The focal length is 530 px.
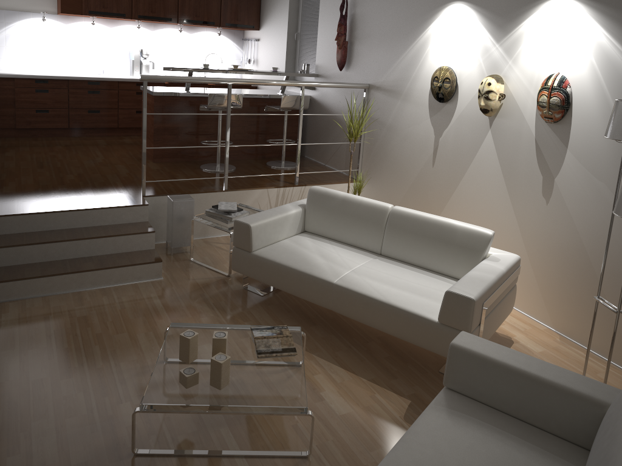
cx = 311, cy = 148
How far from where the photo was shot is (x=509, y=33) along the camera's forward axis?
397 centimetres

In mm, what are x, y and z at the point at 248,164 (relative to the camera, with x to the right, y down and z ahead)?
(-730, 188, 6177)

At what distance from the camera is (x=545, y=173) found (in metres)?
3.73

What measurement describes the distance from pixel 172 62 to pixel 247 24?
130 cm

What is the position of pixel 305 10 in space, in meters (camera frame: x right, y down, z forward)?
(-0.07, -1.82, 7.03)

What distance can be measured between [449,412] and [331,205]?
6.73ft

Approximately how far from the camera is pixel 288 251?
375 centimetres

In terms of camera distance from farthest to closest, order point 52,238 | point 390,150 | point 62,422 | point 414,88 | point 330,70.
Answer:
1. point 330,70
2. point 390,150
3. point 414,88
4. point 52,238
5. point 62,422

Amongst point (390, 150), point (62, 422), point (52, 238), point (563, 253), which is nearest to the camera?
point (62, 422)

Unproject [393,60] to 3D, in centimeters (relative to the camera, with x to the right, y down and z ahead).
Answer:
(80, -85, 520)

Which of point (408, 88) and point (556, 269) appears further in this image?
point (408, 88)

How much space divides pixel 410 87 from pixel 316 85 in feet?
3.03

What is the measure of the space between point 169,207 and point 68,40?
407 cm

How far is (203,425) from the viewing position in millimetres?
2552

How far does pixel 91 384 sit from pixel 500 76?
3.39 metres

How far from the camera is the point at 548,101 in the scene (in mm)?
3615

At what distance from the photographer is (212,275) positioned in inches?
165

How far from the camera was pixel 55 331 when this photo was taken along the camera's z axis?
10.7ft

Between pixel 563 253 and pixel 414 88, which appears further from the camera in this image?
pixel 414 88

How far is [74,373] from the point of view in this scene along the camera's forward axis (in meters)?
2.87

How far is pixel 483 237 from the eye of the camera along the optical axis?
135 inches

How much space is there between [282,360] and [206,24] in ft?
19.1

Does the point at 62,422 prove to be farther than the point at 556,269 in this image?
No
